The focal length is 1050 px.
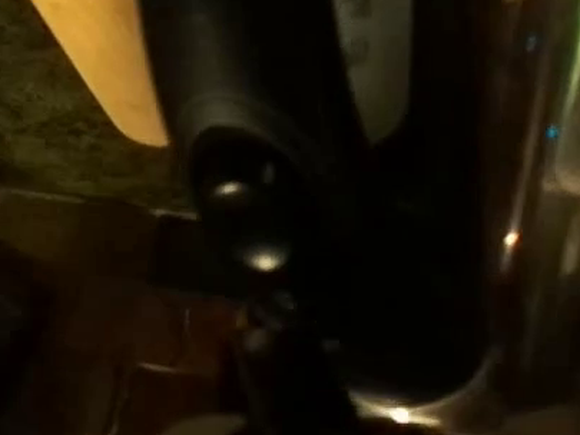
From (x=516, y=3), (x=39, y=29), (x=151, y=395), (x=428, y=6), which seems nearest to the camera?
(x=428, y=6)

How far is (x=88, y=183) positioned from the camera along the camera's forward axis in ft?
1.974

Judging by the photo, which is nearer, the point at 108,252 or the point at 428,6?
the point at 428,6

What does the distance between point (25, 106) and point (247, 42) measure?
416mm

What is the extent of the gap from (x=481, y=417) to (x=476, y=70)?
0.064 meters

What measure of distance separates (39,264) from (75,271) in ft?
0.073

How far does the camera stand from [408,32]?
0.654ft

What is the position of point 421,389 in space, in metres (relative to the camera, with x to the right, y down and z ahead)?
(0.022, 0.030, 0.191)

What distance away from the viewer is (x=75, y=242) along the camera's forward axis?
2.023 feet

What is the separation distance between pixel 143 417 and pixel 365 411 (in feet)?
1.292

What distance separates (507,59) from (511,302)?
0.052 meters

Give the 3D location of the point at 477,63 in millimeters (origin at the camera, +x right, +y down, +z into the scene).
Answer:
(33, -28, 205)

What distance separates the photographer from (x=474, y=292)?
0.629 ft

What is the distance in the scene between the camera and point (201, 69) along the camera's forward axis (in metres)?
0.146

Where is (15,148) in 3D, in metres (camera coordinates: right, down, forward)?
(-0.155, -0.040, 0.581)

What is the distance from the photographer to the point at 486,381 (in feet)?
0.650

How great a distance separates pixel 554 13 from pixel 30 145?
38.8 centimetres

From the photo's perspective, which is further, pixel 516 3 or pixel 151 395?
pixel 151 395

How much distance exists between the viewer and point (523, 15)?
241mm

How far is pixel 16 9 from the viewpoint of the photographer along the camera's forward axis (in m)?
0.466

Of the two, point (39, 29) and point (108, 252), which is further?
point (108, 252)

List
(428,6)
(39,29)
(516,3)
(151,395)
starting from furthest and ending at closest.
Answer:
(151,395) → (39,29) → (516,3) → (428,6)

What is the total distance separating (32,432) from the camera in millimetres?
561
